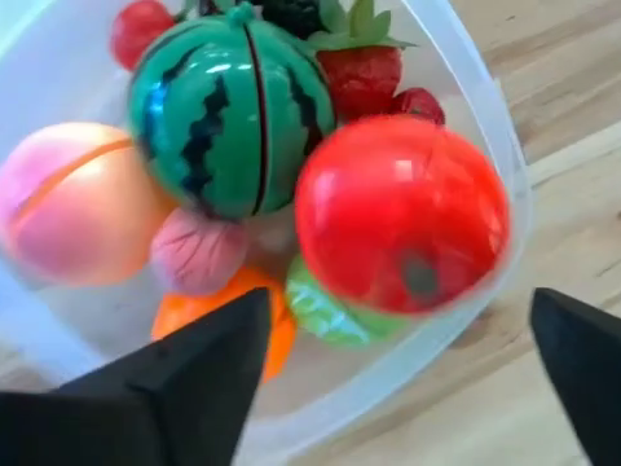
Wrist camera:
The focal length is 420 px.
Q1. If the green striped melon and the round red fruit seen at (403, 214) traded places, would the round red fruit seen at (403, 214) end up to the right or left of the green striped melon?
A1. Left

Q2. Splitting the photo into two halves along a vertical line through the gripper, is the green striped melon found in the right or left part?
A2. Left

Q3. Would the round red fruit seen at (403, 214) have a bigger row number than the green striped melon in an image array where row 0 is the top?
A3. Yes

